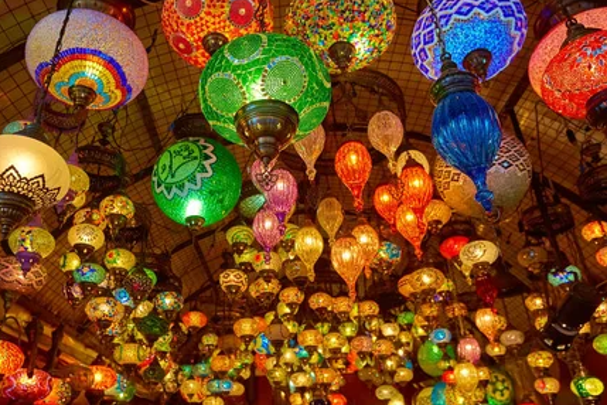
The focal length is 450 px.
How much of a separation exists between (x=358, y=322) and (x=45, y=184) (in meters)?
5.55

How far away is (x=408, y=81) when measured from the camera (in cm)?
489

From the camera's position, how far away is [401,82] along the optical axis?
16.1 ft

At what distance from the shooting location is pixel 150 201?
228 inches

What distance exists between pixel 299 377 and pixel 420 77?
13.7ft

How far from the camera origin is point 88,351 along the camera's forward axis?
20.4 ft

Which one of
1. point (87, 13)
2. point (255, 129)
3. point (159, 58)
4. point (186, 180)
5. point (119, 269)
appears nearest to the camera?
point (255, 129)

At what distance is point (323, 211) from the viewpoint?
138 inches

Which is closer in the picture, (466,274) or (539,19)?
(539,19)

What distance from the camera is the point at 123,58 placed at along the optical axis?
171 cm

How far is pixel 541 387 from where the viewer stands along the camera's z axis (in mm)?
5568

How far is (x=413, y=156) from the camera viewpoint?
3313 millimetres

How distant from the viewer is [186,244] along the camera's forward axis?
694cm

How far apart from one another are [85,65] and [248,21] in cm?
71

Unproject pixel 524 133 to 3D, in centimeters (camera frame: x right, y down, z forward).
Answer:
(241, -76, 514)

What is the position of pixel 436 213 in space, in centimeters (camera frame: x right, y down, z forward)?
(101, 8, 354)

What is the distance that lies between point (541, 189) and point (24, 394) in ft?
15.3

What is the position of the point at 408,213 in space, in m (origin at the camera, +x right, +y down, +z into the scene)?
(0.74, 0.07, 3.32)

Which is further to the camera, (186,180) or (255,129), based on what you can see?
(186,180)

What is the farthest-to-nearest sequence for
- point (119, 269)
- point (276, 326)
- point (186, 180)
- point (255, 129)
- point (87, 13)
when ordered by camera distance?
1. point (276, 326)
2. point (119, 269)
3. point (186, 180)
4. point (87, 13)
5. point (255, 129)

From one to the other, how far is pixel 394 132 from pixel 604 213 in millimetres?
3838

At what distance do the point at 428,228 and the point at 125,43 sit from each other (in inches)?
107

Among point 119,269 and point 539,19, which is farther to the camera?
point 119,269
